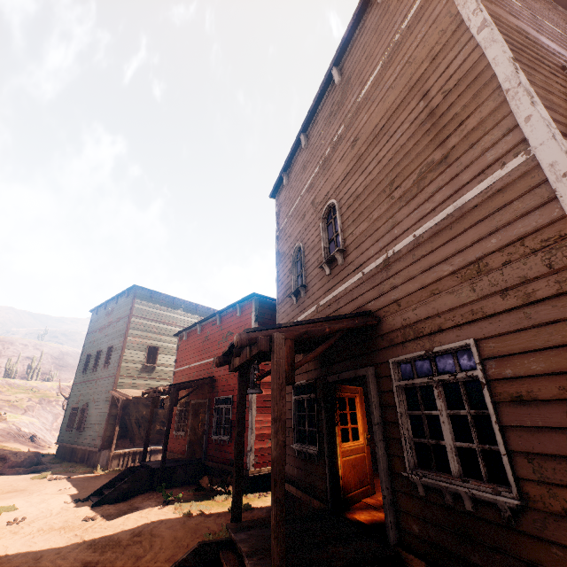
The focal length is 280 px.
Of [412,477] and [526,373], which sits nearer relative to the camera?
[526,373]

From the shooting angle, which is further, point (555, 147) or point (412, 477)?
point (412, 477)

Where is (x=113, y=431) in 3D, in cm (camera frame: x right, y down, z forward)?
(-1011, 884, 1689)

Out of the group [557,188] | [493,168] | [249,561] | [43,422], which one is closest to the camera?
[557,188]

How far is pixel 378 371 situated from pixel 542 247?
276 centimetres

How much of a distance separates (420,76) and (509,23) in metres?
1.26

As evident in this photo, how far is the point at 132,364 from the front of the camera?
18.7 meters

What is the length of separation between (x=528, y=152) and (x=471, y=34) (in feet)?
6.98

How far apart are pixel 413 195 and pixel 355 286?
1.92 meters

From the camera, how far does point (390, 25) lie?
562 centimetres

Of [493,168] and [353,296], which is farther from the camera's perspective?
[353,296]

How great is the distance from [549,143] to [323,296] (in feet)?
15.3

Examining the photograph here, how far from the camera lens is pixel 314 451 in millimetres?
5984

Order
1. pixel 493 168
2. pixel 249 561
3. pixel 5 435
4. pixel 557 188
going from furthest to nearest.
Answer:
pixel 5 435 > pixel 249 561 > pixel 493 168 > pixel 557 188

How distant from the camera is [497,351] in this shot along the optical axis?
9.62 feet

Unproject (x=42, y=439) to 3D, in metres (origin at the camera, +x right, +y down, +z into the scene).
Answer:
(-23.92, 15.50, 28.09)

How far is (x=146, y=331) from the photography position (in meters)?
20.1

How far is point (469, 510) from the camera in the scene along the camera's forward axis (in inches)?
116

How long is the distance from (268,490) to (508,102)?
37.4ft

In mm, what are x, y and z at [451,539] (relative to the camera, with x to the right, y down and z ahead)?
(1856, 2826, 3135)

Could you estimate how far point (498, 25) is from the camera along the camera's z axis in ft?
12.5

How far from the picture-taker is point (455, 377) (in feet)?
10.9

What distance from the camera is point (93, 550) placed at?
602 centimetres
